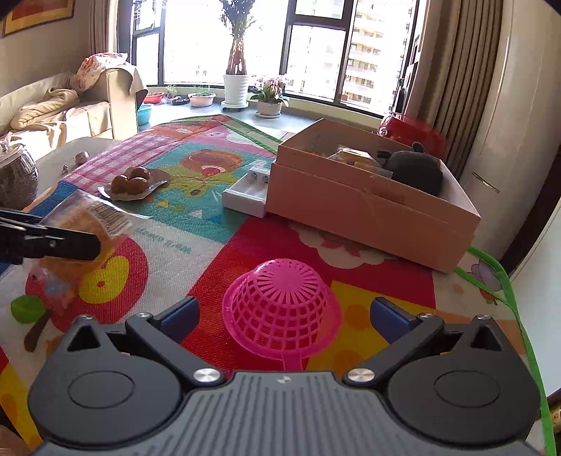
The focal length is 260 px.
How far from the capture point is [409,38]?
1871mm

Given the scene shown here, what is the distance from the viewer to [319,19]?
210.1 centimetres

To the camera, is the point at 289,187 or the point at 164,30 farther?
the point at 164,30

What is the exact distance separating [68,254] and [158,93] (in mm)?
3889

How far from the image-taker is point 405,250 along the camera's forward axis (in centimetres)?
22.7

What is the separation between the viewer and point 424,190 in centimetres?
29.7

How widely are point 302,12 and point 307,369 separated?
3215 millimetres

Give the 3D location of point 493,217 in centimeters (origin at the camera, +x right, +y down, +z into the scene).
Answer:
(77.2, -7.0, 74.3)

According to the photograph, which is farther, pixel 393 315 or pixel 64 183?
pixel 64 183

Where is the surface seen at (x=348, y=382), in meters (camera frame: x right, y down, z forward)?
(0.015, 0.035, 0.055)

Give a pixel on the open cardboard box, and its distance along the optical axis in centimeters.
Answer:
(368, 210), 22.0 centimeters

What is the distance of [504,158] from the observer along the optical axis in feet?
2.09

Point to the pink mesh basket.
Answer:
(281,305)

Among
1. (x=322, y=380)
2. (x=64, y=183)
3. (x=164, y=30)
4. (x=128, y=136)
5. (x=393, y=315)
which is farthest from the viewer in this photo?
(x=164, y=30)

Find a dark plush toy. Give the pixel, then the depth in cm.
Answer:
(416, 168), 29.5 cm

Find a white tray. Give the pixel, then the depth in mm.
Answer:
[245, 196], 255 mm

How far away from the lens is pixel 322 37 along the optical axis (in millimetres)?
2246

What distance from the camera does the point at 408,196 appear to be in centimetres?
20.2

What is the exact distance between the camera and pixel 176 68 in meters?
2.92

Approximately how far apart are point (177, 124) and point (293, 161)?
37.9 cm

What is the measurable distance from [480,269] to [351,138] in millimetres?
256
